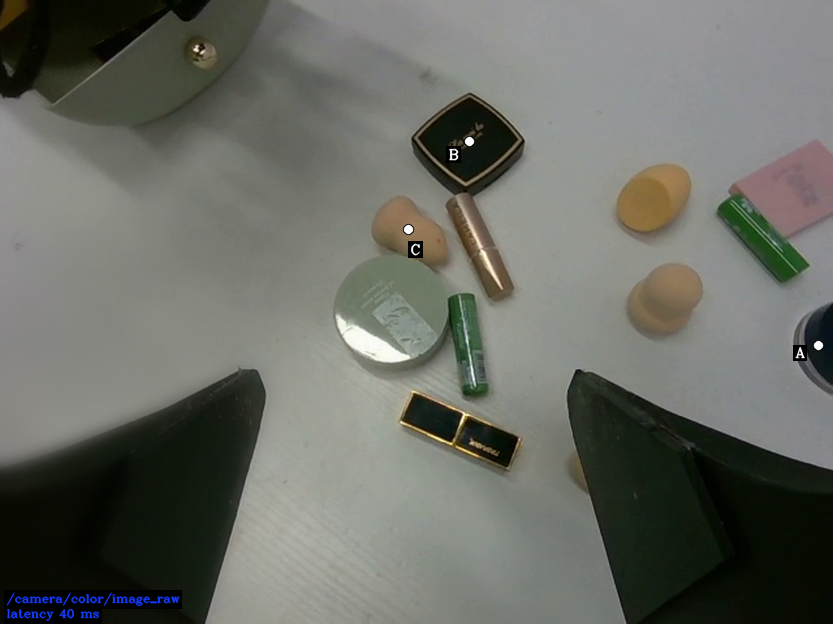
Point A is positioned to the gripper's right.
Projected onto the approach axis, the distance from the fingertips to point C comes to 19 cm.
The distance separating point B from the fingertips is 28 cm.
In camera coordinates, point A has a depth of 32 cm.
